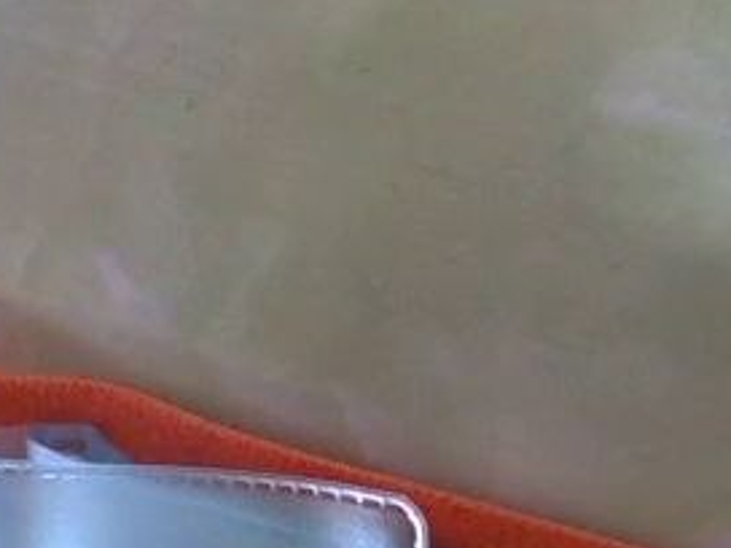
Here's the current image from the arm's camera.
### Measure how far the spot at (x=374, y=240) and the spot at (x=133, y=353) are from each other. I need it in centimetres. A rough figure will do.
approx. 3cm

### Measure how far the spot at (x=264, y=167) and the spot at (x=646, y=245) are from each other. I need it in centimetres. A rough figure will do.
approx. 4cm

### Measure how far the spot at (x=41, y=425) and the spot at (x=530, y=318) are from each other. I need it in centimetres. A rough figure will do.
approx. 6cm

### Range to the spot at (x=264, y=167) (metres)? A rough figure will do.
approx. 0.10m

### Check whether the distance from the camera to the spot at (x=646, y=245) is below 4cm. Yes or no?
no

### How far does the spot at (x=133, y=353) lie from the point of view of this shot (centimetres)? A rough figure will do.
approx. 11cm

